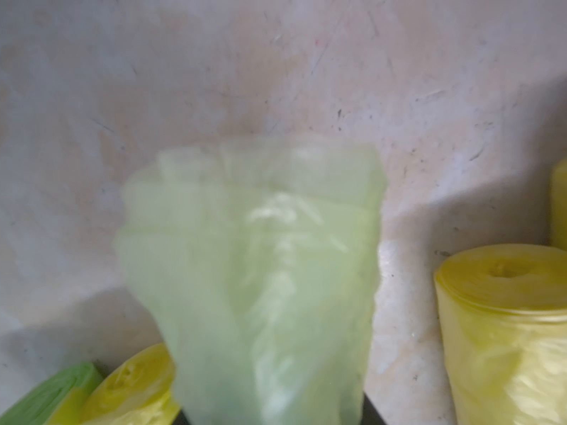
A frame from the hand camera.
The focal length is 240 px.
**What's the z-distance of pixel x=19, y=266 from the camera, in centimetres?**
11.0 cm.

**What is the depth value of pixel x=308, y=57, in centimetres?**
9.6 cm.

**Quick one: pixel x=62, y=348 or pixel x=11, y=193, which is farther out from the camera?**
Pixel x=62, y=348.

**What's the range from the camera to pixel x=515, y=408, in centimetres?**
9.1 cm.

